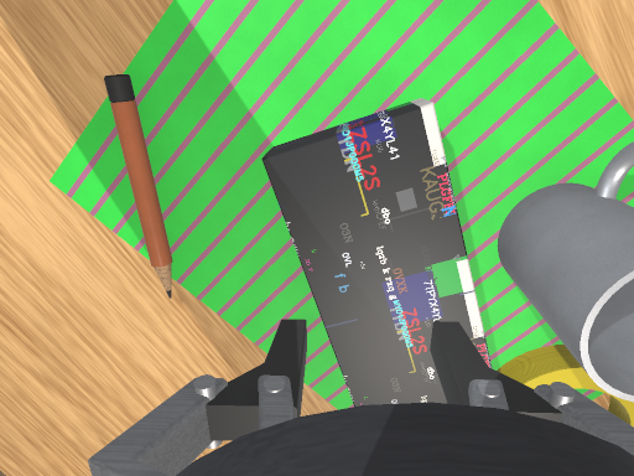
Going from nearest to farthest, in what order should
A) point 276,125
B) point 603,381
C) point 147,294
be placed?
point 603,381, point 276,125, point 147,294

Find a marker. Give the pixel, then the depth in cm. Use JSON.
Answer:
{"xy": [140, 175], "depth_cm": 24.6}

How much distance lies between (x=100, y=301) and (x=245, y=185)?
0.465 feet

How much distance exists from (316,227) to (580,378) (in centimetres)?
19.6

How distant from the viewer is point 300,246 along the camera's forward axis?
0.230 m

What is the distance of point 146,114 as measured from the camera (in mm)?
246

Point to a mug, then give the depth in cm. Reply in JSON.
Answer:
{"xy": [580, 269], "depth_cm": 17.8}

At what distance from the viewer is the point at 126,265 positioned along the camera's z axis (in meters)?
0.288

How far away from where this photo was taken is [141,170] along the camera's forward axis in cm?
24.6

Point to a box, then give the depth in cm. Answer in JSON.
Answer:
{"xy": [379, 247], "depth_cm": 22.7}

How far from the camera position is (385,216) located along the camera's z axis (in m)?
0.221

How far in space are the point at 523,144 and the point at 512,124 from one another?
0.014 m

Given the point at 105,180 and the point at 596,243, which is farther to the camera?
the point at 105,180

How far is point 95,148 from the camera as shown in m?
0.255

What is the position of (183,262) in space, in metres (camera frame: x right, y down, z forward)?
(-0.089, 0.016, 0.280)

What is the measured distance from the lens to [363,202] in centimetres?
21.9

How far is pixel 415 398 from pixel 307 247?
12.2cm

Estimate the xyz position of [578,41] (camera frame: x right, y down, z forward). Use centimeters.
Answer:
(13.7, -10.3, 22.0)

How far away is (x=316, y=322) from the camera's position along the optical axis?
0.291 meters

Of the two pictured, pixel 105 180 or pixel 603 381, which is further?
pixel 105 180
